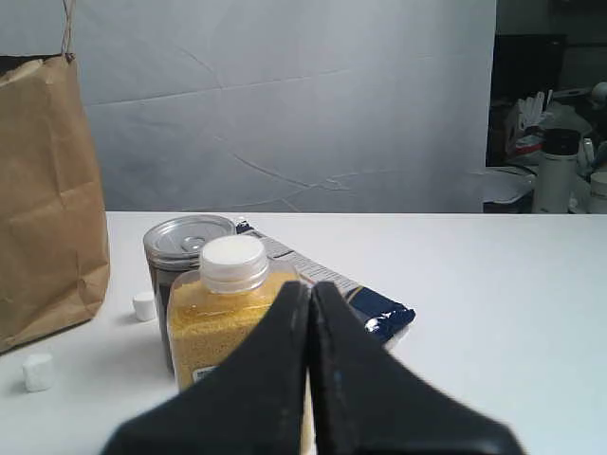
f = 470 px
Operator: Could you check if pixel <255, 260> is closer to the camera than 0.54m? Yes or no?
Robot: yes
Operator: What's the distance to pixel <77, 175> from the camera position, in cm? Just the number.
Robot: 47
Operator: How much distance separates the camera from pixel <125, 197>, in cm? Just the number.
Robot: 94
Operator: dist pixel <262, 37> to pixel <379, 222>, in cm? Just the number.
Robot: 38
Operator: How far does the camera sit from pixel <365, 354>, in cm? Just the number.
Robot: 8
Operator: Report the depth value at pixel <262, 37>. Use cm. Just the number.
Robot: 79
